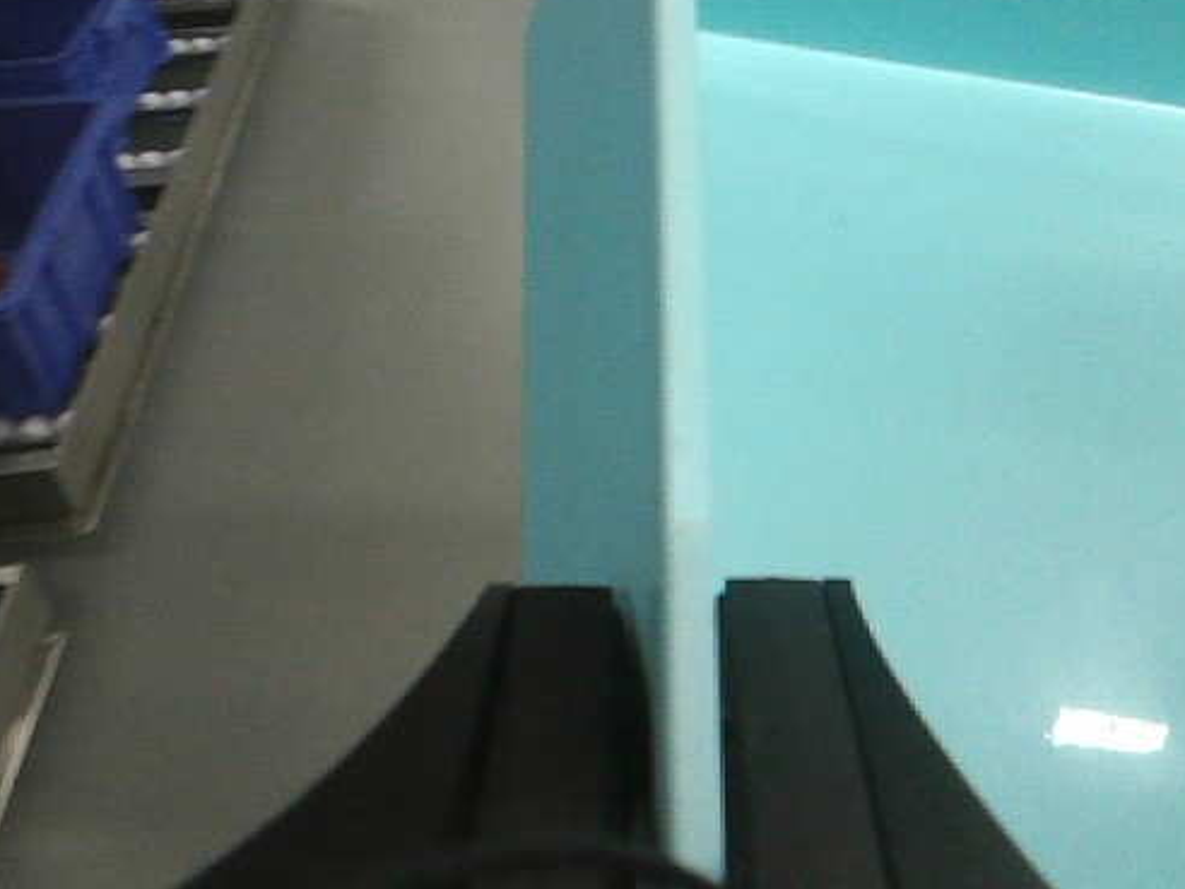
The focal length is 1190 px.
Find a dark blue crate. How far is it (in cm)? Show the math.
Position in the image: (13, 181)
Endpoints: (20, 104), (20, 415)
Apparent size = 415 - 104 = 311 px
True size ≈ 35.8 cm
Depth = focal length * true size / apparent size = 1190 * 35.8 / 311 = 137.0 cm
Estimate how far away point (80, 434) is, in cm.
133.7
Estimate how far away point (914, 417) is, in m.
0.227
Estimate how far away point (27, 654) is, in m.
1.241
